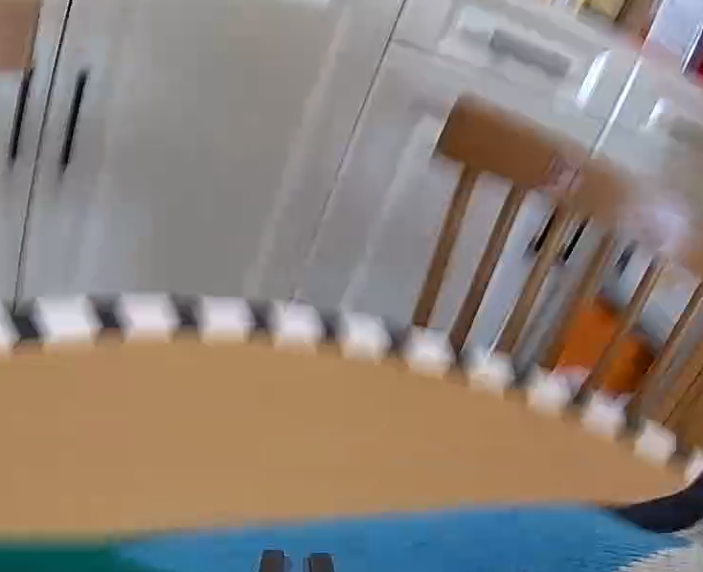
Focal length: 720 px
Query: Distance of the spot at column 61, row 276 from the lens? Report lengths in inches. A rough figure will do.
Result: 38 in
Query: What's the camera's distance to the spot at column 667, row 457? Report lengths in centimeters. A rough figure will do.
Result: 41 cm
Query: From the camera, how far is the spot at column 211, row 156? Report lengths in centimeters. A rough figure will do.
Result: 96 cm
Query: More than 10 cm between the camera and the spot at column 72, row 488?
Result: yes
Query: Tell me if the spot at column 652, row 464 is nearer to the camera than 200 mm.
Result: no
